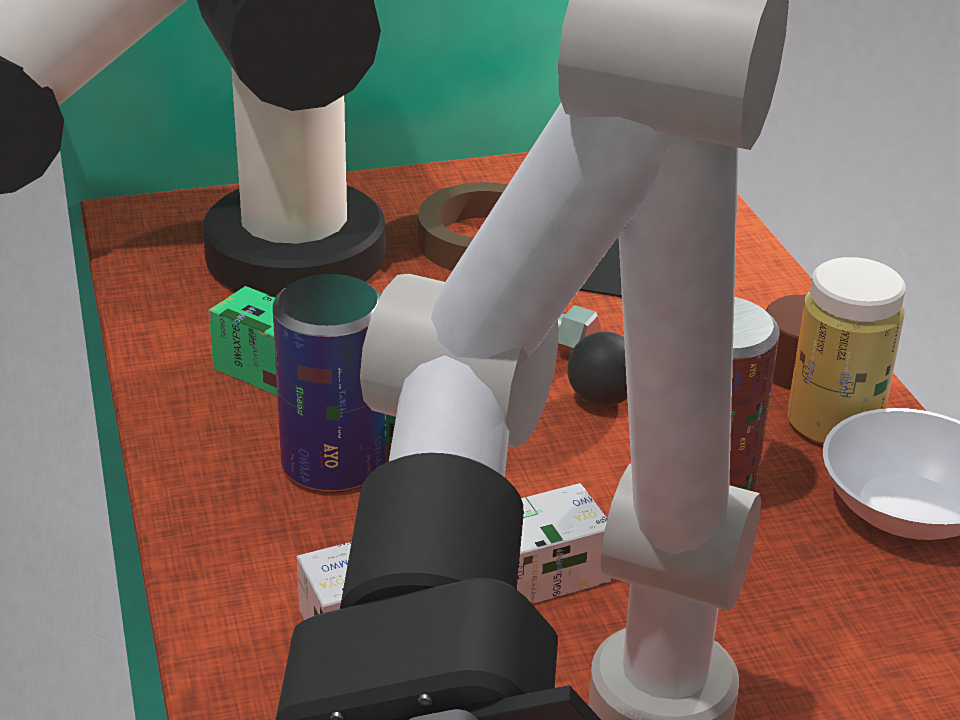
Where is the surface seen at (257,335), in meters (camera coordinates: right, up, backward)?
(-0.146, 0.016, -1.075)

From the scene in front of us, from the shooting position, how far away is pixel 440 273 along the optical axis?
4.037 ft

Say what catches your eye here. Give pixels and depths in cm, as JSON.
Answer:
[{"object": "can", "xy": [325, 383], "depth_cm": 95.9}, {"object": "bowl", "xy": [899, 470], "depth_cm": 103.3}]

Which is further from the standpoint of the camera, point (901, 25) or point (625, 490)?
point (901, 25)

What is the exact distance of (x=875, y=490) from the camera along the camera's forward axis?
101.7cm

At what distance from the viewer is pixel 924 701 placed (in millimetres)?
873

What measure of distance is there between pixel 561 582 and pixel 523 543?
3.8 centimetres

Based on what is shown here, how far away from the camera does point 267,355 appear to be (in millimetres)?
1079

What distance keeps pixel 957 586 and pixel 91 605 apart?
4.477ft

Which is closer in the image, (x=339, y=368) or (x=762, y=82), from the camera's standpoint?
(x=762, y=82)

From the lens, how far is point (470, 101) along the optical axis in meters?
1.360

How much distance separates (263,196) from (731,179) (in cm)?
64.3

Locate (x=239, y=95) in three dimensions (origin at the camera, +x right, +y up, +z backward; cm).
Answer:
(-16.8, 18.5, -114.6)

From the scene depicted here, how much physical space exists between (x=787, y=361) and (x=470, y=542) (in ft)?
1.893

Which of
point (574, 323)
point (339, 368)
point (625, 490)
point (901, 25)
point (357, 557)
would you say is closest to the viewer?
point (357, 557)

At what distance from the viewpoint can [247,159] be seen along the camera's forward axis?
45.98 inches

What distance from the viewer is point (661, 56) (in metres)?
0.525

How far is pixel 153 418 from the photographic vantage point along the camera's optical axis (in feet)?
3.508
